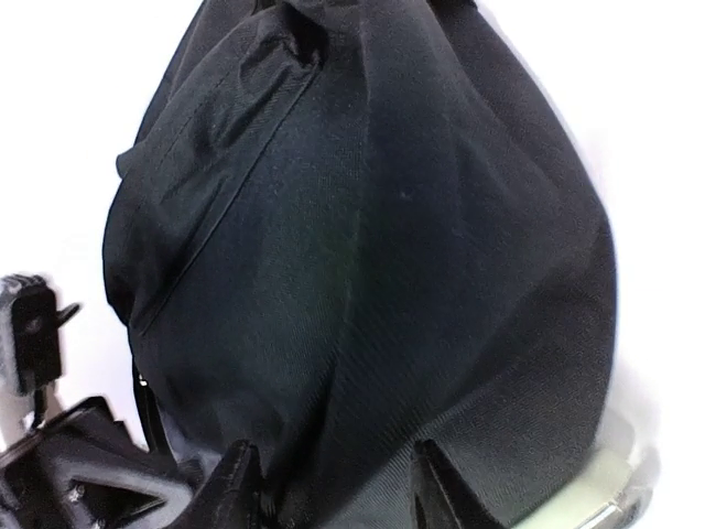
[request] For this image, is the camera closer to the spot at pixel 186,355 or not, when compared with the spot at pixel 537,137? (yes/no)
[reply] No
[request] How far would I have to move to get from the spot at pixel 537,137 to the spot at pixel 285,358 in a straight line? Use centimeters. Just the number.
[reply] 13.9
[request] What is the distance between the camera and the spot at pixel 285,358? Use centimeters. Just the number.
[reply] 16.2
[request] How far apart are the spot at pixel 621,465 and the spot at pixel 407,61 in real space, point to point? Use centimeters. Just the number.
[reply] 17.6
[request] The spot at pixel 627,475 is less than 6 centimetres from camera, true? (yes/no)
[reply] No
[request] Estimate the real-world distance between the spot at pixel 627,475 and the spot at pixel 186,355. Use centimeters. Just the number.
[reply] 22.5
[request] How far is the spot at pixel 407,61 from me, looking through this camera? Use centimeters. Just the number.
[reply] 13.3
